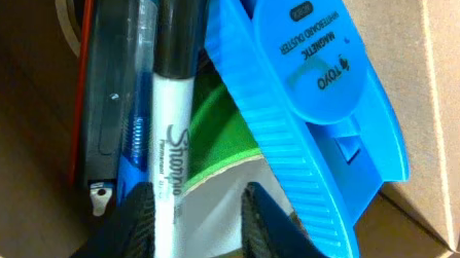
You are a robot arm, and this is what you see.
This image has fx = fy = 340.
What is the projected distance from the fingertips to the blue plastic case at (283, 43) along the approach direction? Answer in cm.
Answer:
3.0 cm
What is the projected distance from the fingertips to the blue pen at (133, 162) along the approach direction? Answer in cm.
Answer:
2.0 cm
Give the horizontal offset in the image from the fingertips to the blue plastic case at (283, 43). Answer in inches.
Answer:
Right: 1.0 in
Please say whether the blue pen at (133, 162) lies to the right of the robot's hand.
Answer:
No
